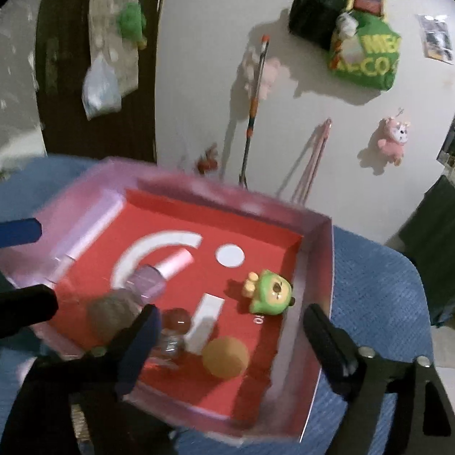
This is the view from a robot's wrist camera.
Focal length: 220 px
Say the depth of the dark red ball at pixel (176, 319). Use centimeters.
18.2 cm
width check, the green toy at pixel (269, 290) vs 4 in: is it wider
no
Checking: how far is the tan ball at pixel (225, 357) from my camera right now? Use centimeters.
16.8 cm
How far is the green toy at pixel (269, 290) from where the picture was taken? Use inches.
7.6 in
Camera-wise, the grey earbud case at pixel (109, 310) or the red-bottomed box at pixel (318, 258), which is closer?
the grey earbud case
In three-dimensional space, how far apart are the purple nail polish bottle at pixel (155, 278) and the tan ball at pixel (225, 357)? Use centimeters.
10.3 cm
